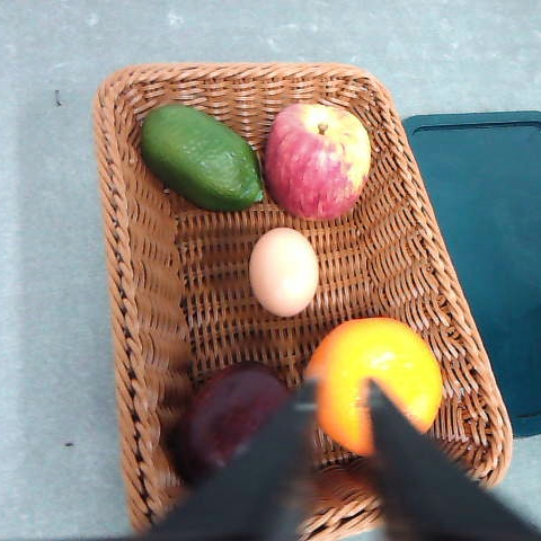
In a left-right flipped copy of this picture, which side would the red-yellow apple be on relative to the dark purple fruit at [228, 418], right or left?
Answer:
left
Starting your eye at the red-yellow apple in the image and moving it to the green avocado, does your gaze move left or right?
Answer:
left
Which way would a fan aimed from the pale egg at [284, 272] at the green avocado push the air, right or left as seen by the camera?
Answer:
left
